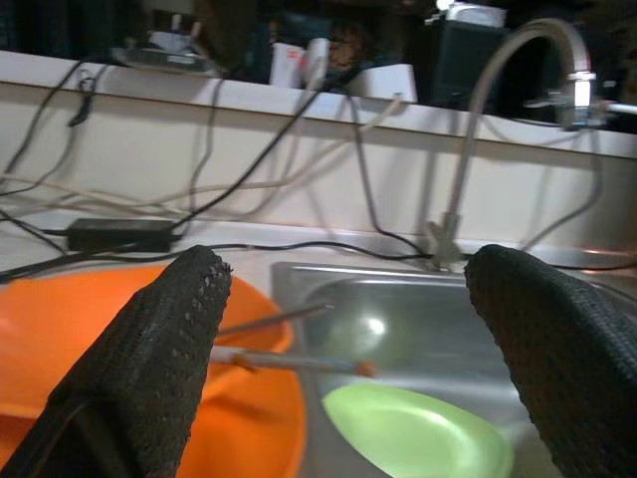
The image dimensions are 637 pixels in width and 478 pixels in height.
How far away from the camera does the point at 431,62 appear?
0.68 meters

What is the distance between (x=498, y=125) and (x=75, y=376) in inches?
25.59

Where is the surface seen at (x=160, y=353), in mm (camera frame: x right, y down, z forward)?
(-26, 18, 65)

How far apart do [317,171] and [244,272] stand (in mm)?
194

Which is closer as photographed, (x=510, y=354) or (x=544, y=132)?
(x=510, y=354)

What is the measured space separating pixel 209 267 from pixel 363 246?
566 mm

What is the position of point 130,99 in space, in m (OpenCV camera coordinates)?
(-0.267, -0.196, 0.562)

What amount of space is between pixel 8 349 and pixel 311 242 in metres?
0.43

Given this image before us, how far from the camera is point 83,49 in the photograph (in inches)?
22.19

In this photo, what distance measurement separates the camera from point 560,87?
1.256 feet

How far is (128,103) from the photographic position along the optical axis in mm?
565

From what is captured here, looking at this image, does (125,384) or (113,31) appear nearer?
(125,384)

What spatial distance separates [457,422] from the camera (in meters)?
0.51

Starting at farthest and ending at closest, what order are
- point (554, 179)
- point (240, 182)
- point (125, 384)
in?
point (554, 179)
point (240, 182)
point (125, 384)

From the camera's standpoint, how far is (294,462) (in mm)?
231

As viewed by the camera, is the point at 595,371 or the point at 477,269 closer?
the point at 595,371

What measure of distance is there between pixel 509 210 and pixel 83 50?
0.70 metres

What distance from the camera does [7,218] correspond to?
0.53m

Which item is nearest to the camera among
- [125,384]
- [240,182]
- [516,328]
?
[125,384]

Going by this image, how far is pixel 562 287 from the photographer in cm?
7.3

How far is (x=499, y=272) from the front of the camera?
3.54 inches

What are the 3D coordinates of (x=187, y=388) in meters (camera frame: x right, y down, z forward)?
(-0.024, 0.027, 0.073)

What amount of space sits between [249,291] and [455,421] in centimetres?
34.7
